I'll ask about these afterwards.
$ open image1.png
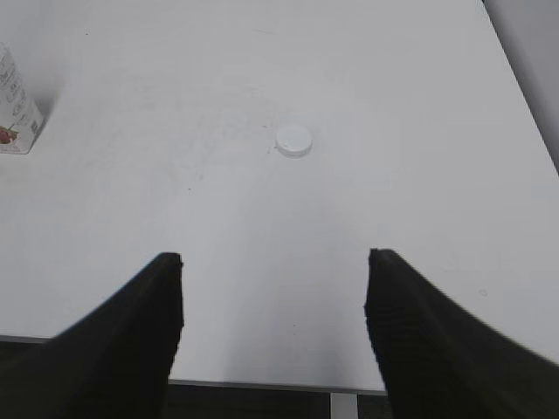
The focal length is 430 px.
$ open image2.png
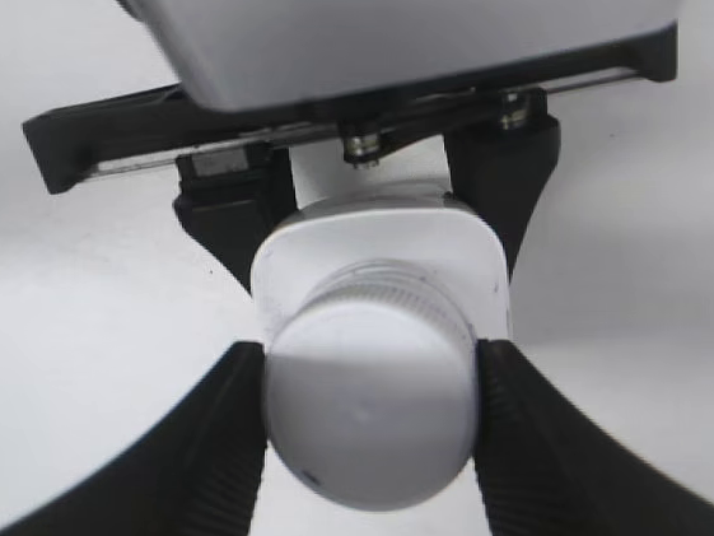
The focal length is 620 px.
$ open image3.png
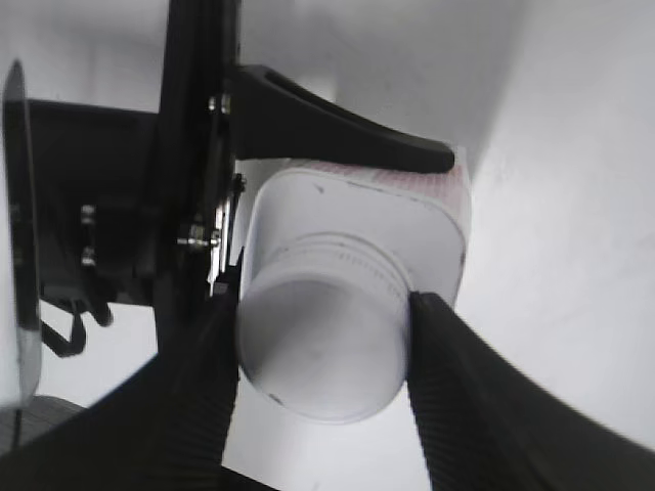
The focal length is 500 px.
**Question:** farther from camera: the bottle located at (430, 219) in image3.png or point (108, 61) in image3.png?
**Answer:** point (108, 61) in image3.png

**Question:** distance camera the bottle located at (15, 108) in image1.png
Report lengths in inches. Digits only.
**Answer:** 16.3

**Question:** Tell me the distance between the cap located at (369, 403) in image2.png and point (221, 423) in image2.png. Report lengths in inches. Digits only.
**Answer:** 1.0

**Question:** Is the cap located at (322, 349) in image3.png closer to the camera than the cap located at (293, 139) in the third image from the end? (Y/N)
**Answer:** Y

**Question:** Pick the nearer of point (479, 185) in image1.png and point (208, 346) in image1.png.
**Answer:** point (208, 346) in image1.png

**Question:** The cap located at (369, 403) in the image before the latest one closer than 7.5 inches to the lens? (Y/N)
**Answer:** Y

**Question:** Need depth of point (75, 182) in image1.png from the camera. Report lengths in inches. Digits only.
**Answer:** 16.7

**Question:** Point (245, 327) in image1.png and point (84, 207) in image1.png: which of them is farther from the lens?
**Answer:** point (84, 207) in image1.png

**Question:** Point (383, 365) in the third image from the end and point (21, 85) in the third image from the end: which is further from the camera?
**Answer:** point (21, 85) in the third image from the end

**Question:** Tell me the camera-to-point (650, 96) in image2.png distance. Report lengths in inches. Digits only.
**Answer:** 8.5

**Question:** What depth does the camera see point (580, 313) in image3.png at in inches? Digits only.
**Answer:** 8.6

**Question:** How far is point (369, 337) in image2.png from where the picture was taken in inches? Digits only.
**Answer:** 4.1

